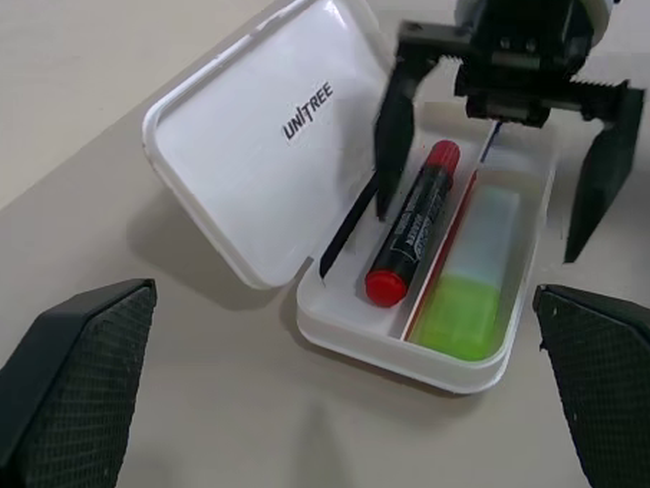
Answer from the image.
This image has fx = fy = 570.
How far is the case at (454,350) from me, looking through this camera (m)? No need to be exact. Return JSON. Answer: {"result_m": 0.21}
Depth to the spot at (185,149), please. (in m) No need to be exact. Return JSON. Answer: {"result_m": 0.21}
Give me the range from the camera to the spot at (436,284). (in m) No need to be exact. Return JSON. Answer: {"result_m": 0.24}
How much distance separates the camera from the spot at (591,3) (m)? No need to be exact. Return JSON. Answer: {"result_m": 0.21}
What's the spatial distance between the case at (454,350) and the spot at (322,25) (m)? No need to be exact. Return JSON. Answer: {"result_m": 0.18}
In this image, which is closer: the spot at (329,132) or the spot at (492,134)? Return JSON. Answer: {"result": "spot at (329,132)"}
